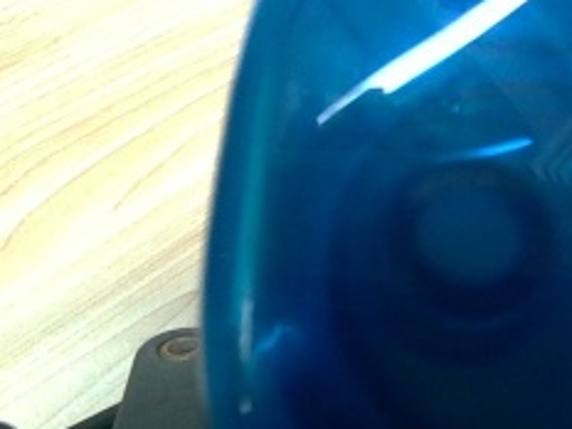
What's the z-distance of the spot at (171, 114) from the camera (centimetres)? Its depth is about 23 cm.
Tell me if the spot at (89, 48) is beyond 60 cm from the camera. No
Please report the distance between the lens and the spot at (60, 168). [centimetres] The depth is 22 cm.
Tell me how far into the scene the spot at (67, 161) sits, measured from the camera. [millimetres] 225 mm or so.
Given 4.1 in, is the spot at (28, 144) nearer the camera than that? No
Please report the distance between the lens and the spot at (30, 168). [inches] 9 in or so.
